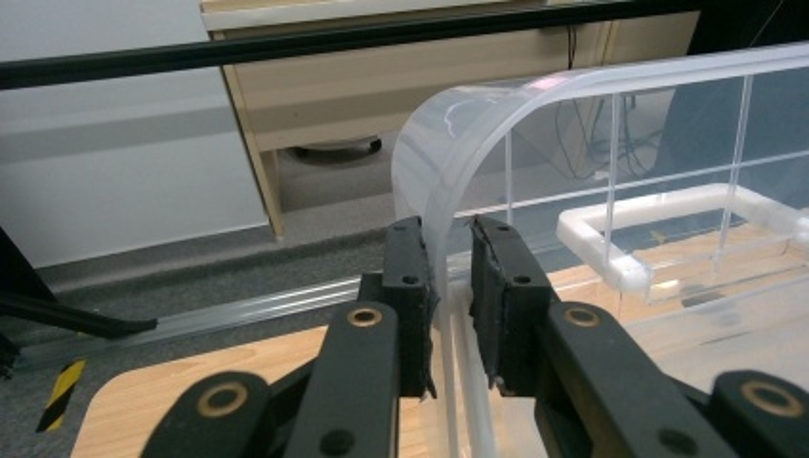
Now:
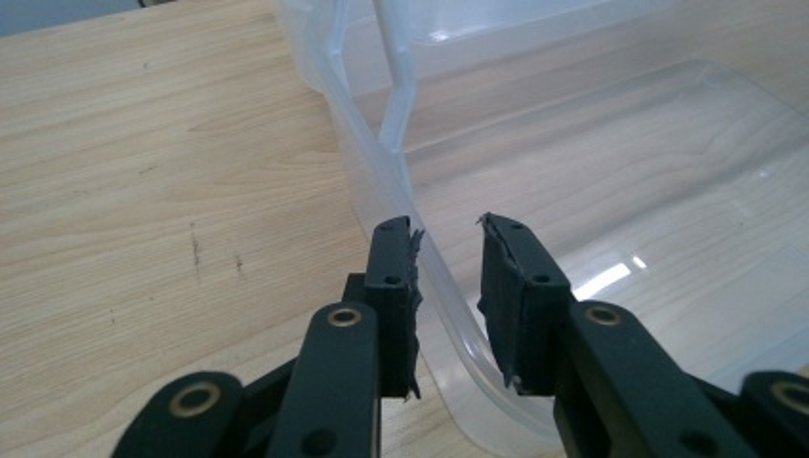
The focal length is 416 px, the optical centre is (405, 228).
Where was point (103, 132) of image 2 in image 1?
out of view
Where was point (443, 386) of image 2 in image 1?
out of view
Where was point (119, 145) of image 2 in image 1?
out of view
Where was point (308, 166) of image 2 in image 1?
out of view
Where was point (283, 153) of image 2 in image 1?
out of view
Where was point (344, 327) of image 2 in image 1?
on the gripper
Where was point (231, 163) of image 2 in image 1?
out of view
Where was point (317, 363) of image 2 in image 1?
on the gripper
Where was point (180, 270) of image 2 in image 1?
out of view
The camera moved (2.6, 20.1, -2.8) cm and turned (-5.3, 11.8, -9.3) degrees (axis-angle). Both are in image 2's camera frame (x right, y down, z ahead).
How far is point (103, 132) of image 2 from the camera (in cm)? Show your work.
Match in image 1: out of view, so can't triangulate
Depth ≈ 28.5 cm
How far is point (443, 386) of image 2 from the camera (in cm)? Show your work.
Match in image 1: out of view, so can't triangulate
Depth ≈ 20.6 cm
